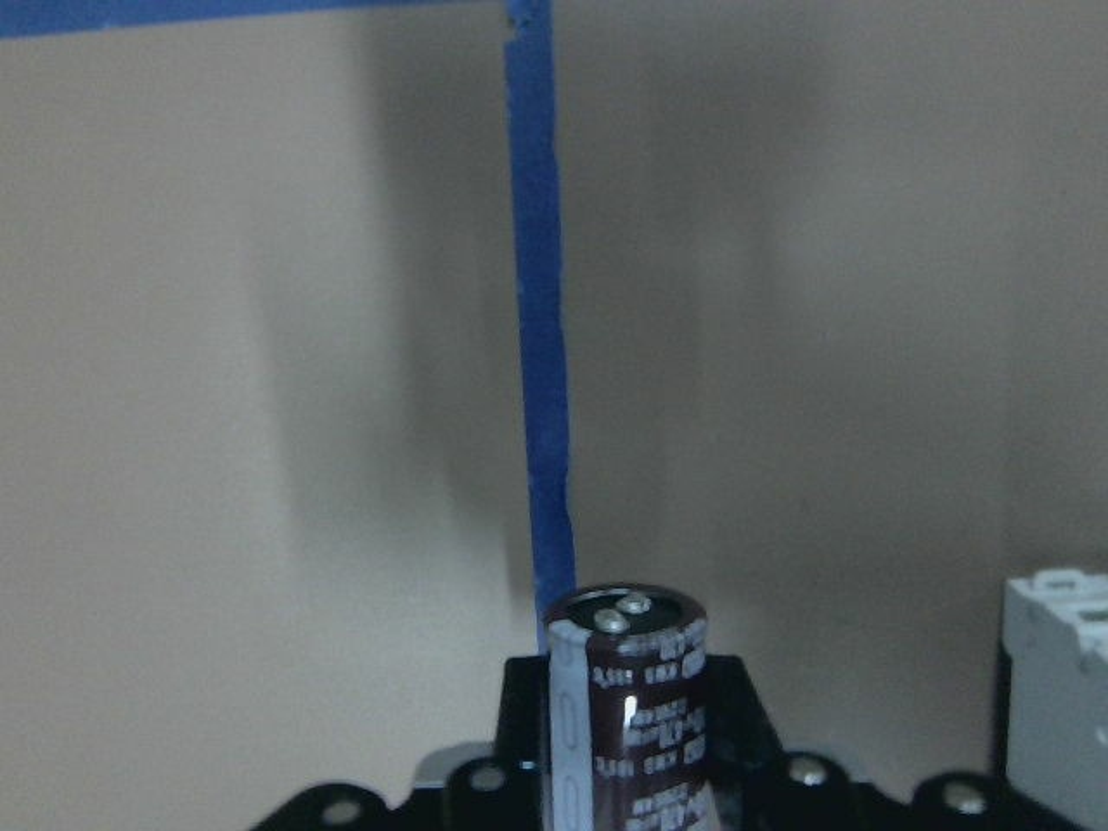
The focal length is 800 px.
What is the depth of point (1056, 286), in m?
0.165
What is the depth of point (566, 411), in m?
0.176
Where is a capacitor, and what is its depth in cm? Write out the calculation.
Location: (629, 693)
Edges: (547, 707), (705, 707)
Size in pixels = 705 − 547 = 158 px
Real size ≈ 2.8 cm
Depth = focal length × real size ÷ size in pixels = 800 × 2.8 ÷ 158 = 14.2 cm
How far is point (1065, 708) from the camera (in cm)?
15.9
